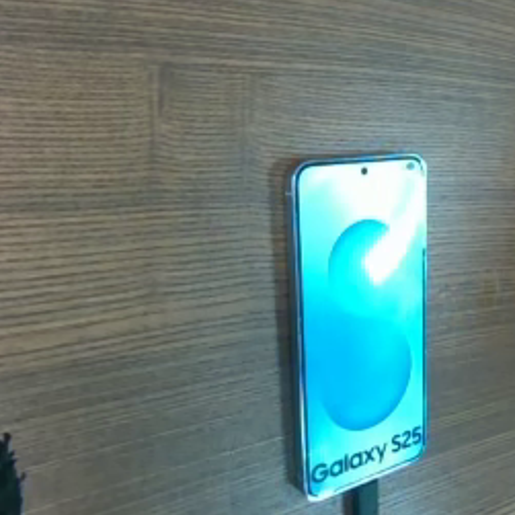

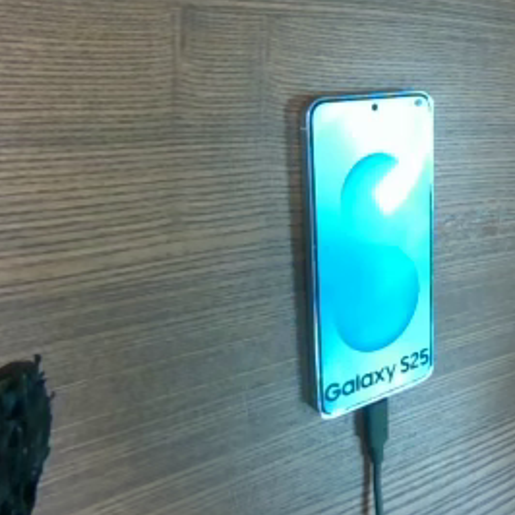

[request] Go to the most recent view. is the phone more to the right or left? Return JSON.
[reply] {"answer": "right"}
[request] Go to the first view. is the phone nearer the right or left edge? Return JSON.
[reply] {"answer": "right"}
